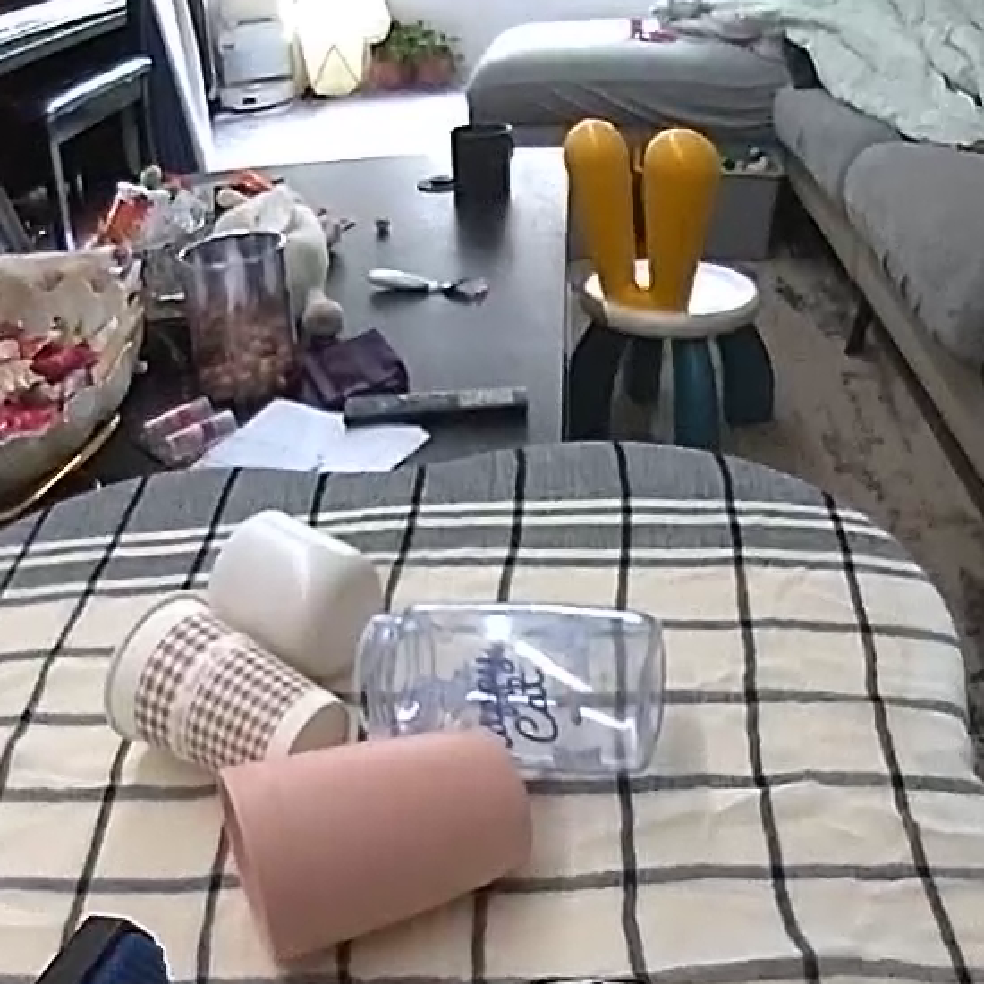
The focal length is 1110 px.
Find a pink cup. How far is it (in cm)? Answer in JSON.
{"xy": [367, 836], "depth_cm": 36.8}
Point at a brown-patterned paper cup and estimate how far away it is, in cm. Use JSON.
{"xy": [188, 682], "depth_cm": 43.0}
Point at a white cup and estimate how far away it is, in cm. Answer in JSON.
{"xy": [287, 585], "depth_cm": 48.5}
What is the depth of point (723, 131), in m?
2.339
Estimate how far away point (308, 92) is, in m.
4.201
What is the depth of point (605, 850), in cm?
43.4
